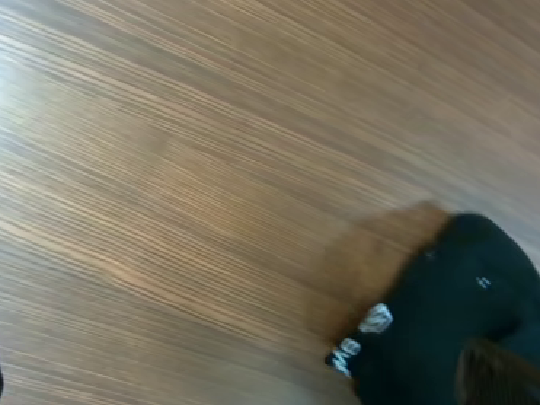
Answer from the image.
<question>How much farther off is the spot at pixel (539, 109) than the spot at pixel (134, 2)? Tell me briefly.</question>
<answer>It's 105 mm deeper.</answer>
<question>Is the spot at pixel (427, 195) in front of the spot at pixel (50, 277), as seen from the camera?</question>
<answer>no</answer>
<question>Estimate the distance between the camera and the spot at pixel (319, 142). Tell me briefly.</question>
<answer>327 mm or so.</answer>
<question>What distance is the spot at pixel (41, 169) from the camera at? Tell me briefly.</question>
<answer>Its depth is about 271 mm.</answer>
